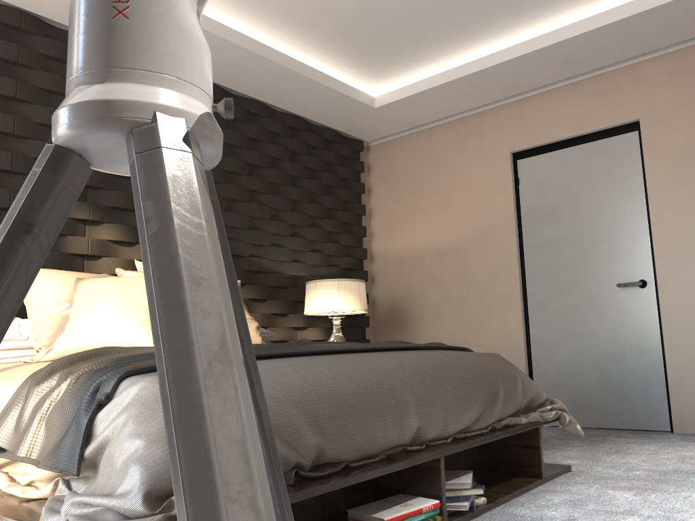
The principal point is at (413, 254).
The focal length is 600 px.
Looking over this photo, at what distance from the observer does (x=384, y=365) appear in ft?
6.69

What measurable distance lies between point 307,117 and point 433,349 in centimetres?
288

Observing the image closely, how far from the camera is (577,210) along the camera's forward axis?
4364 millimetres

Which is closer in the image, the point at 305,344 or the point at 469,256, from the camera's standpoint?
the point at 305,344

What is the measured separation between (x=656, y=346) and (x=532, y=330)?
35.4 inches

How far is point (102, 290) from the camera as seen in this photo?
2464 mm

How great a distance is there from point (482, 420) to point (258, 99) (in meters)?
3.16

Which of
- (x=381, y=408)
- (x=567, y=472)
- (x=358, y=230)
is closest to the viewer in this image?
(x=381, y=408)

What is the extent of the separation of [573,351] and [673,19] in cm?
227

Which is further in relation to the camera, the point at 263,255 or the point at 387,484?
the point at 263,255

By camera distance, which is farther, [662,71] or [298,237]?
[298,237]

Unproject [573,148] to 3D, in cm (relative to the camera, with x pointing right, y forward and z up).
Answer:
(119, 443, 78)

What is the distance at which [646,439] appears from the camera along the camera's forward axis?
3.59 meters

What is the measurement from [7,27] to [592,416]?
13.9 feet

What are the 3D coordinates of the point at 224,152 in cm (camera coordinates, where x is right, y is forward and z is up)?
(-133, 420, 72)

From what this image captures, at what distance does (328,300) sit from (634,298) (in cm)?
210

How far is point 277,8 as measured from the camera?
3634 mm

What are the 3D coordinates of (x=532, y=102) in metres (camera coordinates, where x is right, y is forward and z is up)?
(0.92, 4.62, 1.17)

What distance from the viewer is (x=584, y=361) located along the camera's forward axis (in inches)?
167

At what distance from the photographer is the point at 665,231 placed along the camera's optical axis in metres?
3.93

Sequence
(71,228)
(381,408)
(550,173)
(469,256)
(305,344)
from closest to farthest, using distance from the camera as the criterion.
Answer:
1. (381,408)
2. (305,344)
3. (71,228)
4. (550,173)
5. (469,256)

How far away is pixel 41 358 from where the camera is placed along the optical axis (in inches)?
95.5

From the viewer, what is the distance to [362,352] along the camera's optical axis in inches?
87.5
